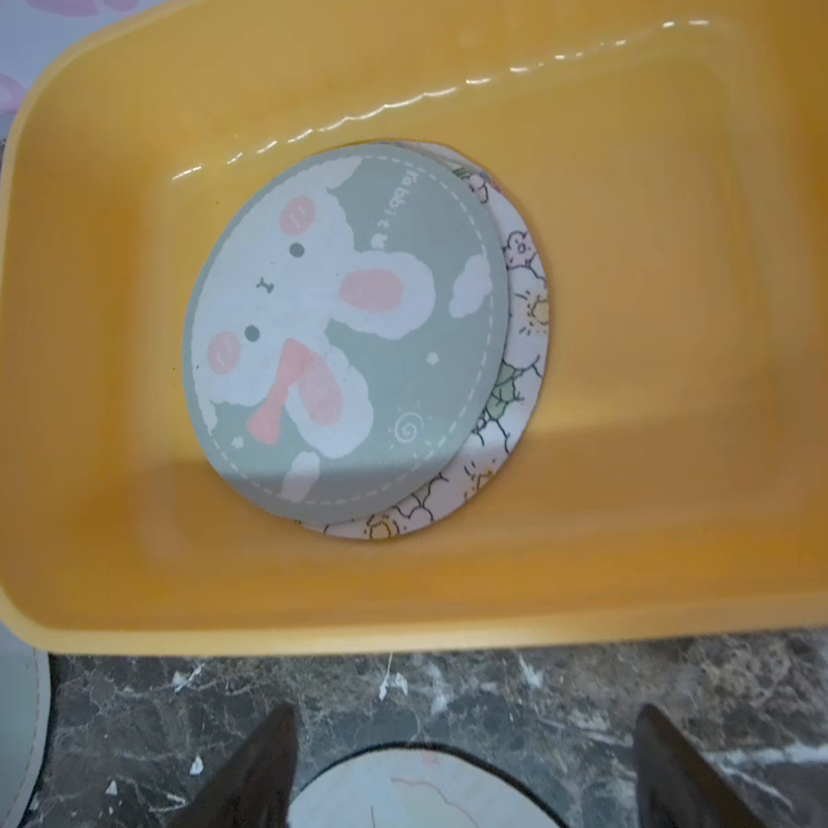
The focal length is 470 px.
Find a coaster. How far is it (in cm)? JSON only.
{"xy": [347, 327], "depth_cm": 22.0}
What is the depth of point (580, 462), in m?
0.20
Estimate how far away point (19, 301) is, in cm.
20.6
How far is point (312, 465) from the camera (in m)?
0.21
